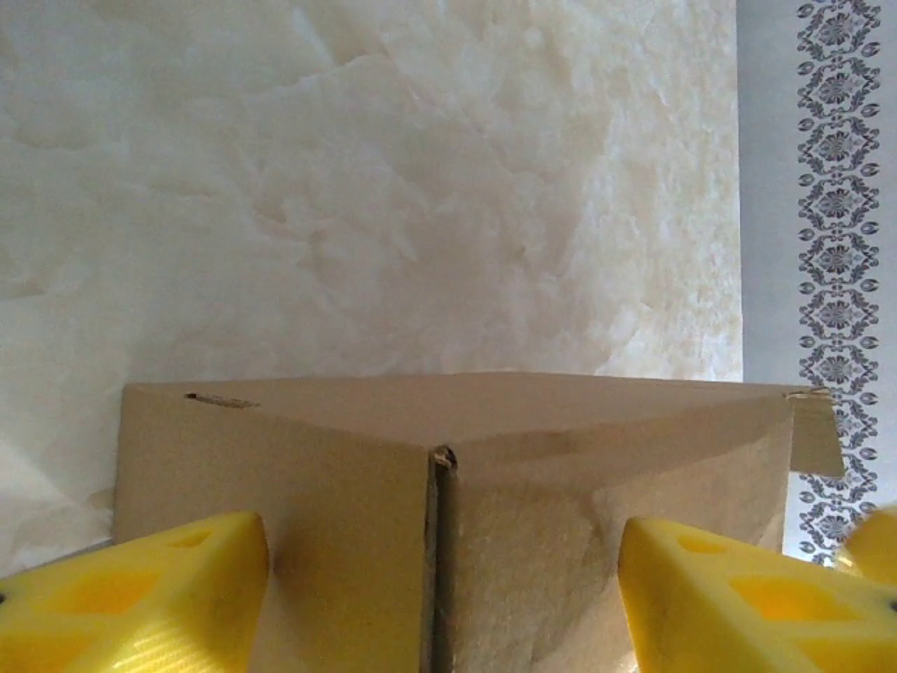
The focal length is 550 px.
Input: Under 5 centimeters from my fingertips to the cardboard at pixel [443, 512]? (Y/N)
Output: Y
